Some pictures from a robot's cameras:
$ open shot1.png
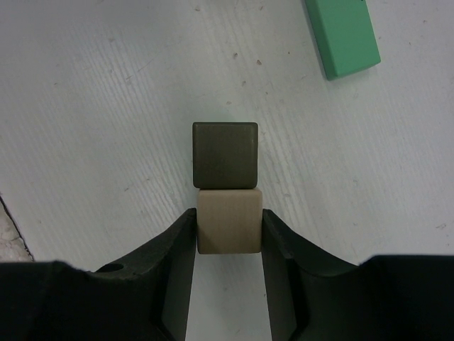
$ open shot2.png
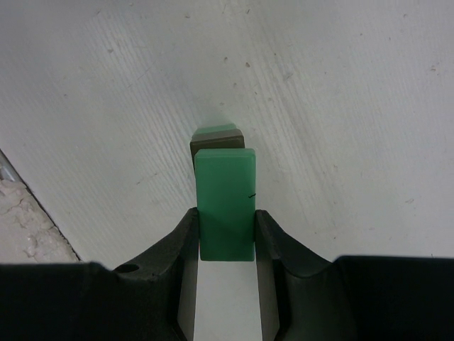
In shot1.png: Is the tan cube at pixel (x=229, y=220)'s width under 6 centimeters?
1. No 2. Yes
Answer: 2
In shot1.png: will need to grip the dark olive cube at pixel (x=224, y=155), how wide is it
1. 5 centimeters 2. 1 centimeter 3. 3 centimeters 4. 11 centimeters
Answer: 3
